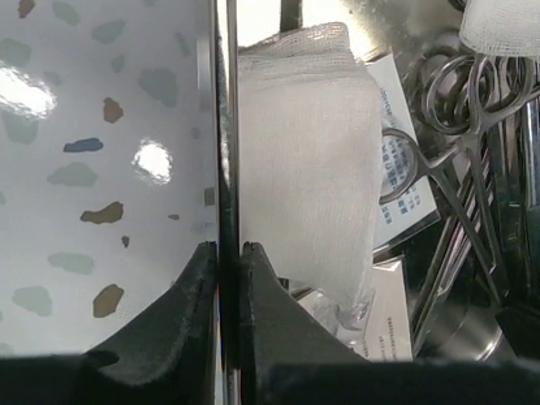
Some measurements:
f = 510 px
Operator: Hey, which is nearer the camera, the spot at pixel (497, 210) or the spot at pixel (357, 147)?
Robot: spot at pixel (357, 147)
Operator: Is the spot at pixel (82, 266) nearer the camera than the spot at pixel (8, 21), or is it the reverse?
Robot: spot at pixel (8, 21)
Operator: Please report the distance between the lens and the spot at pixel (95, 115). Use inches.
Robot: 8.3
